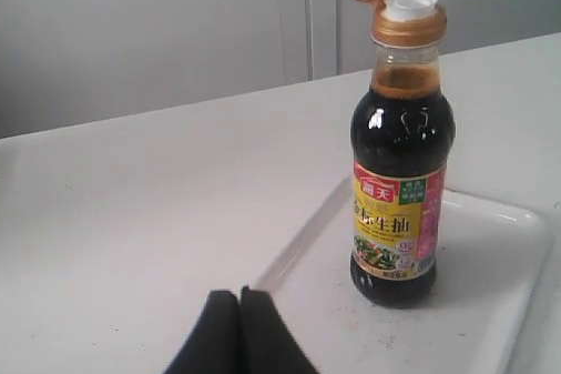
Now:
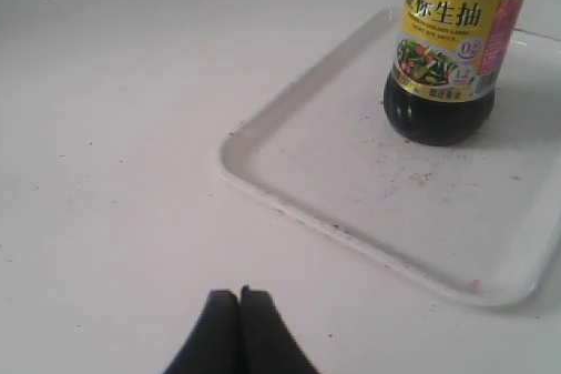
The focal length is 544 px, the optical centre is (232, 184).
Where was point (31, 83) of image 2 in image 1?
[63, 273]
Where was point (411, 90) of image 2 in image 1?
[369, 271]
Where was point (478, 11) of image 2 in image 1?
[406, 223]
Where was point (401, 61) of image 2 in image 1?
[358, 249]
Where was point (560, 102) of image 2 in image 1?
[493, 258]
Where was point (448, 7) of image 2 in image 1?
[384, 220]
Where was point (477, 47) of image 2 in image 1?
[411, 244]
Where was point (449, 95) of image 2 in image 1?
[398, 276]
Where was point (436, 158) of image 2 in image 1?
[398, 320]
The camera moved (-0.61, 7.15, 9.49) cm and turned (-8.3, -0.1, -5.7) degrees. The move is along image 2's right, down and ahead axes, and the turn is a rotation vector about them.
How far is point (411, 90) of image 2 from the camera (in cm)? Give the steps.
Same point in image 1: (369, 271)
Lens distortion: small
Without the rotation = (369, 271) rotated by (8.3, 0.1, 5.7) degrees = (363, 205)
Shift in y = 205 - 90 = 115 px
Pixels from centre = 205 - 184 = 21 px
Depth = (focal length · move down - pixels from centre · move ahead) / shift = (544 · 7.15 - 21 · 9.49) / 115 = (3889.6 - 199.29) / 115 = 3690.31 / 115 = 32.1 cm
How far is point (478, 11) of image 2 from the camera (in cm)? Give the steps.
Same point in image 1: (406, 223)
Lens distortion: small
Without the rotation = (406, 223) rotated by (8.3, 0.1, 5.7) degrees = (406, 161)
Shift in y = 161 - 11 = 150 px
Pixels from centre = 161 - 184 = -23 px
Depth = (focal length · move down - pixels from centre · move ahead) / shift = (544 · 7.15 - (-23) · 9.49) / 150 = (3889.6 - (-218.27)) / 150 = 4107.87 / 150 = 27.4 cm
